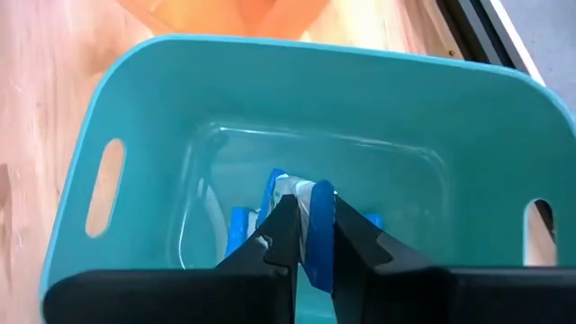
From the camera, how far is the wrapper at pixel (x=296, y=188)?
4.1 in.
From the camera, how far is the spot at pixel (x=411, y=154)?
7.4 in.
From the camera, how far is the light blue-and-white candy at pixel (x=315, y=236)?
3.5 in.
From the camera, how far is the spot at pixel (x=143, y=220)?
6.6 in.
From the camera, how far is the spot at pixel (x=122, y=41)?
8.9 in.
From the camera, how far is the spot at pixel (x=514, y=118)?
5.0 in.
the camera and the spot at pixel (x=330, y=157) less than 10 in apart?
Yes.
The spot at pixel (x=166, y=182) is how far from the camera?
7.3 in.
